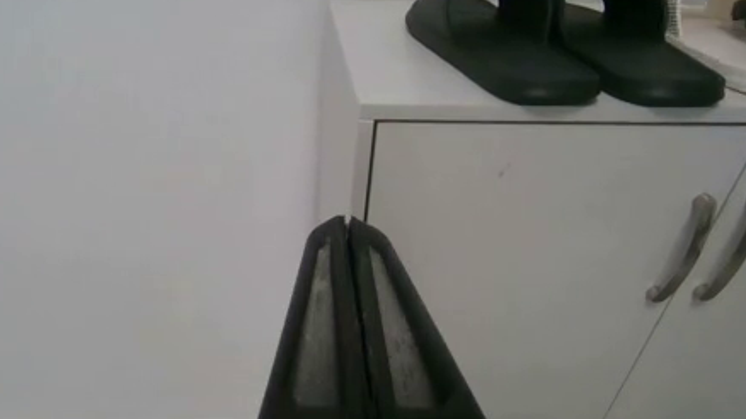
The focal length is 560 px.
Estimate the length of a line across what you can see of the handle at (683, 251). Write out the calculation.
Real size: about 8.4 cm
Endpoints: (658, 302), (712, 195)
Apparent size = sqrt((712 - 658)^2 + (302 - 195)^2) = 120 px
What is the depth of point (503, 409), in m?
0.476
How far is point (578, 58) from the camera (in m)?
0.349
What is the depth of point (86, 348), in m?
0.781
